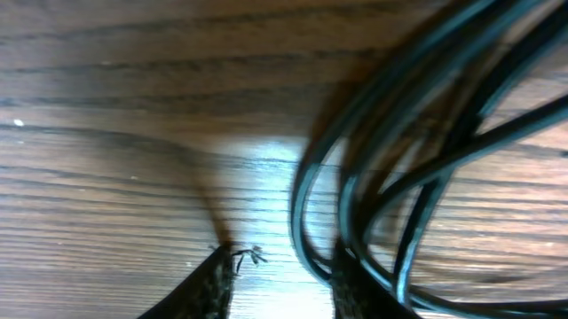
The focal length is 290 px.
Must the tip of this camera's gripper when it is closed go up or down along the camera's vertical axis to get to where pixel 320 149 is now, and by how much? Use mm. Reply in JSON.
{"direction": "up", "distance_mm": 36}

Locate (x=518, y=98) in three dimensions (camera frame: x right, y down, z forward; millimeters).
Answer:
(46, -12, 56)

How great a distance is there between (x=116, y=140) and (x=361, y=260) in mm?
75

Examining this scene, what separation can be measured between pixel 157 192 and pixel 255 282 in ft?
0.18

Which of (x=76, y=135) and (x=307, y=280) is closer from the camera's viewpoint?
(x=76, y=135)

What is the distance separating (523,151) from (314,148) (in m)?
0.05

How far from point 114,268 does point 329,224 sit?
8.3 centimetres

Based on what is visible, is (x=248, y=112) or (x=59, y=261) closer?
(x=248, y=112)

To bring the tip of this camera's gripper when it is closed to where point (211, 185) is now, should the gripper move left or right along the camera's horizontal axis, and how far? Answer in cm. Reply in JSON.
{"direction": "left", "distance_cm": 1.8}

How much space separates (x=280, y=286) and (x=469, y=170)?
0.259ft

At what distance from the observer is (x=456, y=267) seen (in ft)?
0.32

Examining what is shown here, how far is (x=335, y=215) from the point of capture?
3.19 inches

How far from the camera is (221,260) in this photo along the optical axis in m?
0.08

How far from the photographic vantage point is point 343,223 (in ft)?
0.26

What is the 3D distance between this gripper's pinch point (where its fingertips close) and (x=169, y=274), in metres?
0.05

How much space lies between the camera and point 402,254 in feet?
0.27

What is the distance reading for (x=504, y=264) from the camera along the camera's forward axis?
0.10 meters

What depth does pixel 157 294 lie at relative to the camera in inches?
4.78

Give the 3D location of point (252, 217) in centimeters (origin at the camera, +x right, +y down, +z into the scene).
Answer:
(-0.9, 1.7, 8.4)

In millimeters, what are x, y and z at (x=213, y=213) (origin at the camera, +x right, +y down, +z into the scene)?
(-21, 15, 83)

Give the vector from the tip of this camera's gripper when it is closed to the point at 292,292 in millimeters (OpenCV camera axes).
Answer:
(4, 20, 20)

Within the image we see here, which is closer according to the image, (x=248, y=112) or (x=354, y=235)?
(x=248, y=112)

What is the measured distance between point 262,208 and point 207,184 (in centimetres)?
1.7

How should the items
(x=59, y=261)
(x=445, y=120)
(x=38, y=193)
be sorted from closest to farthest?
(x=445, y=120), (x=38, y=193), (x=59, y=261)

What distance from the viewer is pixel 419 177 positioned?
0.07m

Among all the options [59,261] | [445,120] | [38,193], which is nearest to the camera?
[445,120]

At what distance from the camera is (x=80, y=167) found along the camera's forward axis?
73 mm
